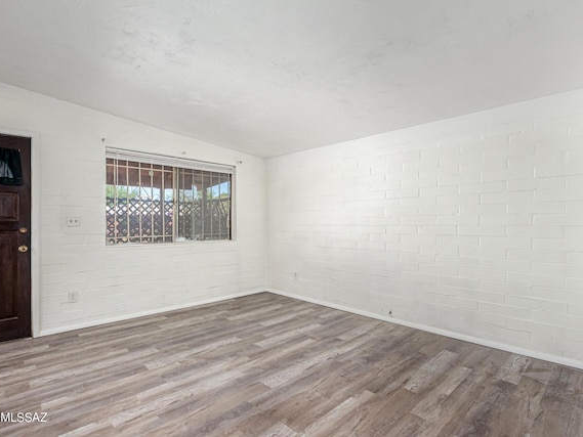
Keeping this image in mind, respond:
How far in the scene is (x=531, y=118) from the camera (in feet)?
10.4

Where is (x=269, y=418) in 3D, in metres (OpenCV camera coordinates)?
(-0.15, 1.35, 2.14)

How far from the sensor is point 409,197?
4.05 meters

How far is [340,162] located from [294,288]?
2.31 m

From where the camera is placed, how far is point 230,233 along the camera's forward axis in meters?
5.64

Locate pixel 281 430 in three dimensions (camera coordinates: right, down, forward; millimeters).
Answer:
(-67, 1348, 2007)

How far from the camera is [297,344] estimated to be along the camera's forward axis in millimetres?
3417

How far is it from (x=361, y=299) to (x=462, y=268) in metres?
1.47

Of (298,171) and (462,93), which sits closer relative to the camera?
(462,93)

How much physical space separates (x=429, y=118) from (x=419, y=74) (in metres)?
1.09

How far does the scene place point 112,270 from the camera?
418cm

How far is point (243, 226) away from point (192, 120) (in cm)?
213

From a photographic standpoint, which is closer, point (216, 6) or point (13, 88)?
point (216, 6)

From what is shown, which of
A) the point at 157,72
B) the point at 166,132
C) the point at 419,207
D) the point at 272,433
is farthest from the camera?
the point at 166,132

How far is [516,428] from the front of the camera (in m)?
2.06

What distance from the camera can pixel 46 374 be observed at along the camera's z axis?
2.71m

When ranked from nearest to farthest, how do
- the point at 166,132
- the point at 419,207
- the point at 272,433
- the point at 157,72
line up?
the point at 272,433 < the point at 157,72 < the point at 419,207 < the point at 166,132

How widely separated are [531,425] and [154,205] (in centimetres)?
470

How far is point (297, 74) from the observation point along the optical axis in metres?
2.91

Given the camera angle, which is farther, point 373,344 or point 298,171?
point 298,171

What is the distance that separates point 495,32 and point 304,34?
129 centimetres

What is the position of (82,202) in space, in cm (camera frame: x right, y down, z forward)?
(-264, -21, 395)

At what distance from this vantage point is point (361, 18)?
6.96 feet
